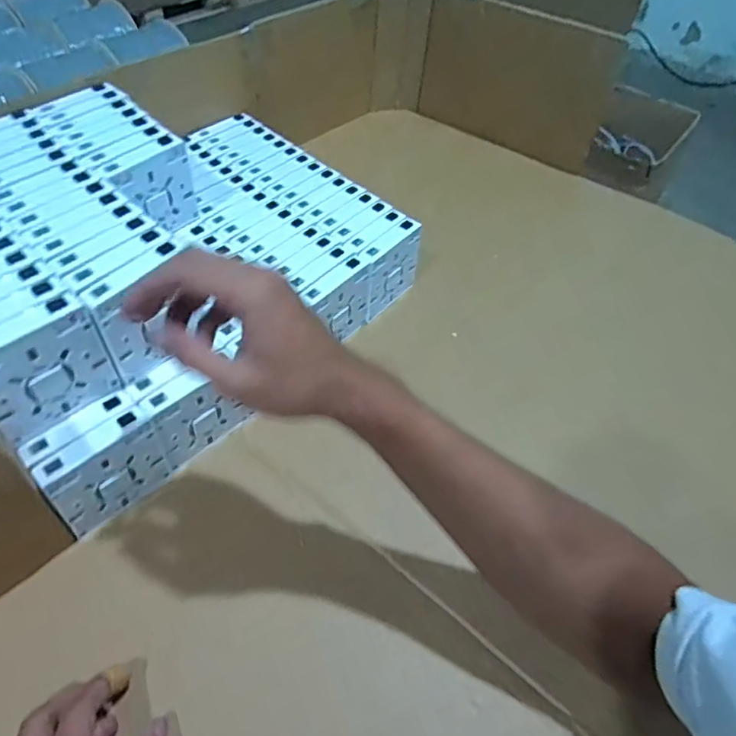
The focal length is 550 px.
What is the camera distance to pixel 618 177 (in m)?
1.25

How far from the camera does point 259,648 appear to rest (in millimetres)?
391

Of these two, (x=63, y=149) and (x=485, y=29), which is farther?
(x=485, y=29)

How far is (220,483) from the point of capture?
18.66 inches

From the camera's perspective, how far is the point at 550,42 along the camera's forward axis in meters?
0.79

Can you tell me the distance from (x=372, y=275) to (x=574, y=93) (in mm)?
494

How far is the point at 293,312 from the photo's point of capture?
30.2 centimetres

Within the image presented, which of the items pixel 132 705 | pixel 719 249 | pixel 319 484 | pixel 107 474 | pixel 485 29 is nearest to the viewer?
pixel 132 705

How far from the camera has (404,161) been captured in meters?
0.80

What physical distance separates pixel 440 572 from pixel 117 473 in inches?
10.41

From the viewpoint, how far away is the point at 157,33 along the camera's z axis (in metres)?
2.17

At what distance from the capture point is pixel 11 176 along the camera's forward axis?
0.45 meters

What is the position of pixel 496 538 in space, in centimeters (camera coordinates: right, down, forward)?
(7.5, 10.0, 33.0)

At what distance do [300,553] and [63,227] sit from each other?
31.6cm

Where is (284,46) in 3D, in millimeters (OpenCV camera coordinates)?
(-116, -442, 748)

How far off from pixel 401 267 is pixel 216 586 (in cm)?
37.1

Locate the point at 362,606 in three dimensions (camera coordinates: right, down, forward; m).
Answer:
(-0.005, 0.179, 0.415)

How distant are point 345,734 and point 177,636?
13.4cm

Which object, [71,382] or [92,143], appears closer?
[71,382]

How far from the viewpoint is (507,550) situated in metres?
0.33

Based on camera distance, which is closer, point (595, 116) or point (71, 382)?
point (71, 382)

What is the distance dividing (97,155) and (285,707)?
476 millimetres

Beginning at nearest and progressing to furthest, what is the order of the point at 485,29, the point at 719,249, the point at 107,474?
the point at 107,474, the point at 719,249, the point at 485,29
